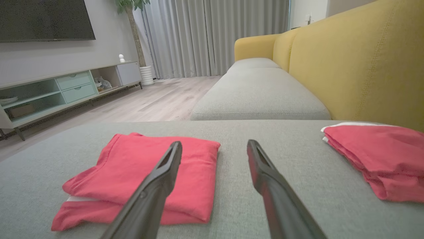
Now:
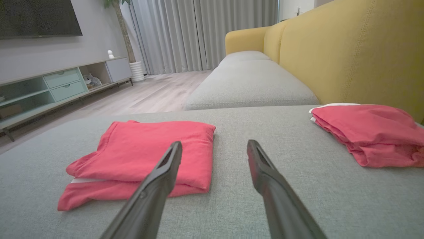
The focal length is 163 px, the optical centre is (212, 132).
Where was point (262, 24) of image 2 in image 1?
[272, 32]
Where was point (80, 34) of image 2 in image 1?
[93, 38]
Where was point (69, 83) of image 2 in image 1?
[80, 85]
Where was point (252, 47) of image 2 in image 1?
[262, 54]
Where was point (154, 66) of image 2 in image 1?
[163, 71]
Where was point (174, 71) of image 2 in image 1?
[183, 75]
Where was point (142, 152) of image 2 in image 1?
[141, 171]
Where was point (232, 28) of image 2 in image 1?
[242, 35]
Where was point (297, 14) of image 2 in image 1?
[308, 22]
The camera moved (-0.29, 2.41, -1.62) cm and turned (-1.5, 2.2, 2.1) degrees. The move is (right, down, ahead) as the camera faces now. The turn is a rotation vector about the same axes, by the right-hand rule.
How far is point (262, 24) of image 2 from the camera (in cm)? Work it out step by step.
In image 1: (272, 32)
Lens distortion: small
With the camera's turn undone = (272, 32) rotated by (1.5, -2.2, -2.1) degrees = (262, 25)
Disparity in y = 25 - 24 = 1 px, too small to triangulate
Estimated depth ≈ 310.6 cm
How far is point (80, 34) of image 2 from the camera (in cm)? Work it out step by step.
In image 1: (93, 38)
Lens distortion: too large to triangulate
Estimated depth ≈ 224.3 cm
